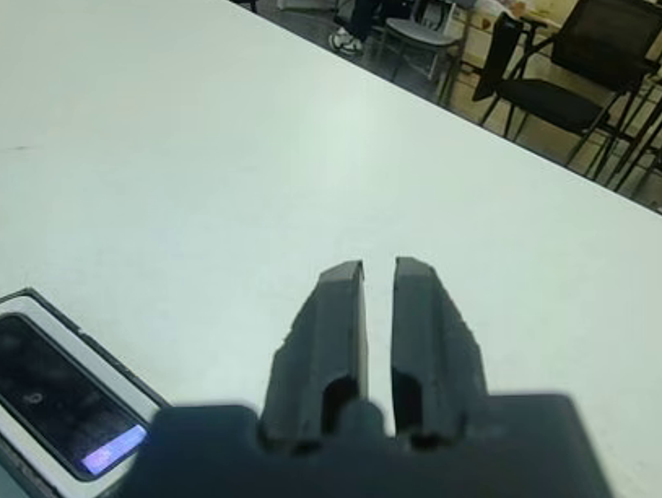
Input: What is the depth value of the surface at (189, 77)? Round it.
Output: 53cm
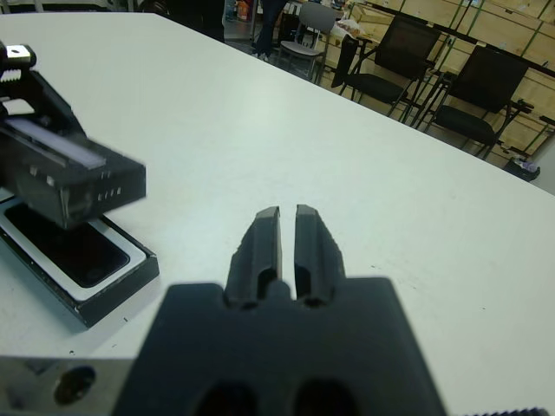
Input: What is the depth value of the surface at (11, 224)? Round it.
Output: 15cm
